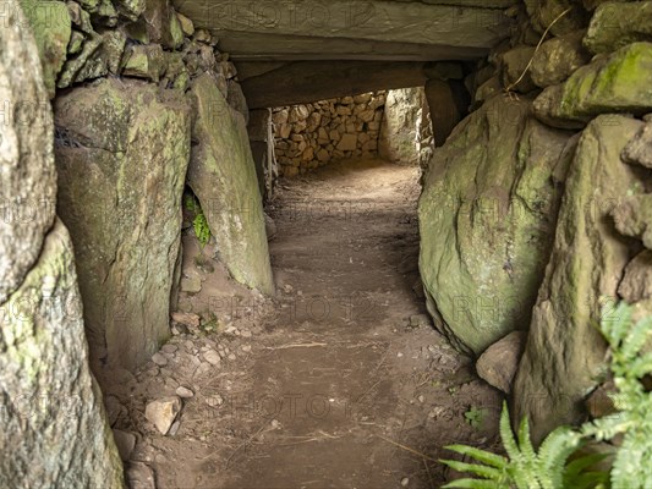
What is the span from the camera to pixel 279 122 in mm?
13441

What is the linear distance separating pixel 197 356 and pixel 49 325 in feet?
6.98

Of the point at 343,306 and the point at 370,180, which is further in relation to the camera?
the point at 370,180

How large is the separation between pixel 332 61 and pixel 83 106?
4.23 metres

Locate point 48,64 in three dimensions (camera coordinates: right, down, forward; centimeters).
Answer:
(-136, -89, 288)

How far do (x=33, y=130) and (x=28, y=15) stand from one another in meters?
1.09

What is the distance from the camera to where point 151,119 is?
3.76 meters

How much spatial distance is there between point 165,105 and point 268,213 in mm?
5737

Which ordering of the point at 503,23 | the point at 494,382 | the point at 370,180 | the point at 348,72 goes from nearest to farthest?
1. the point at 494,382
2. the point at 503,23
3. the point at 348,72
4. the point at 370,180

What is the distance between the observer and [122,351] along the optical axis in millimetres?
3621

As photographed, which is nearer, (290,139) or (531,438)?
(531,438)

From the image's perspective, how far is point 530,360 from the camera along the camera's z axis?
119 inches

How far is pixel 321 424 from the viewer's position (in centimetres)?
350

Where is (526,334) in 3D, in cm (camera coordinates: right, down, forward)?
(118, 53, 343)

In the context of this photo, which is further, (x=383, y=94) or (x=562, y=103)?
(x=383, y=94)

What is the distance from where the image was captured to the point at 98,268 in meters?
3.38

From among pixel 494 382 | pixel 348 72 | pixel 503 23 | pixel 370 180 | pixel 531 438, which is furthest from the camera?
pixel 370 180

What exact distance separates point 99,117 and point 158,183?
676 millimetres

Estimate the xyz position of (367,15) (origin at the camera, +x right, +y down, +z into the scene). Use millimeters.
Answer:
(318, -1752, 4472)

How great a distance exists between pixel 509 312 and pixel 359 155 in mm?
11771

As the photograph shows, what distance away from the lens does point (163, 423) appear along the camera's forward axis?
10.8ft

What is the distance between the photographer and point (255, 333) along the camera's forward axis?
4.72 metres

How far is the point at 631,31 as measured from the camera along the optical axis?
9.39ft
